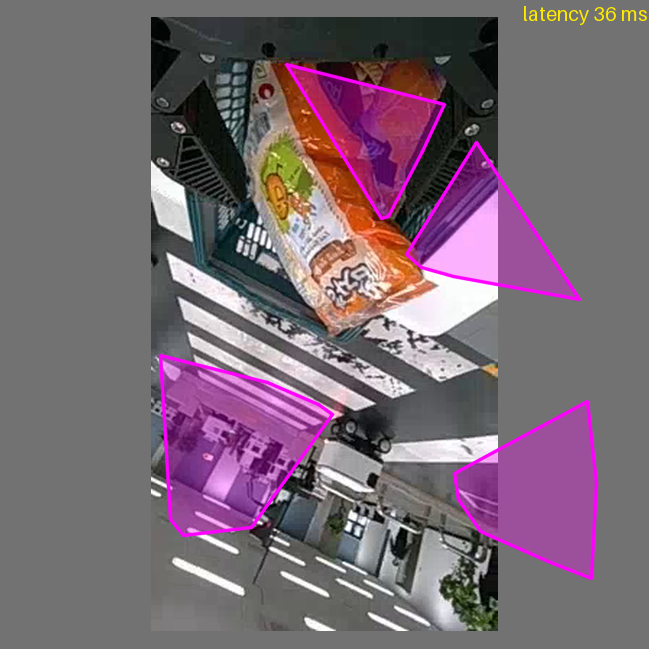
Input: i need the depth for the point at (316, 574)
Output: About 8.62 metres.
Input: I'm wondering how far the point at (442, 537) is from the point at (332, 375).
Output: About 5.62 metres.
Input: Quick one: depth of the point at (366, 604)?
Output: About 7.98 metres.
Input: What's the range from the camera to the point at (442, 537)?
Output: About 6.40 metres.
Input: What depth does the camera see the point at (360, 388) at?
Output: About 3.08 metres.
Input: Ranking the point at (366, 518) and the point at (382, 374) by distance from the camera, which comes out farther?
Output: The point at (366, 518).
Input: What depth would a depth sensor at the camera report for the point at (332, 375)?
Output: About 3.09 metres.
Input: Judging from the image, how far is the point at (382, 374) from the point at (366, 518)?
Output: About 12.95 metres.
